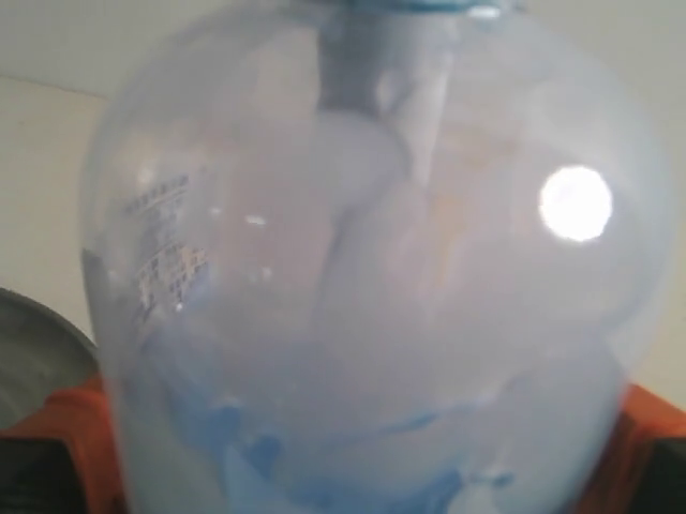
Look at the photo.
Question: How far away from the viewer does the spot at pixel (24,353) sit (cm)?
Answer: 25.0

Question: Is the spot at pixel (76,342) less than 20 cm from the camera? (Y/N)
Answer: N

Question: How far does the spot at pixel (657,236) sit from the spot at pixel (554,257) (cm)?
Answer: 11.0

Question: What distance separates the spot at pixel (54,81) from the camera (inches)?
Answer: 19.7

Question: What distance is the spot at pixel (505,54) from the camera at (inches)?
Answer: 16.0

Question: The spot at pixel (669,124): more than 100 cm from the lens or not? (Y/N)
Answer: N

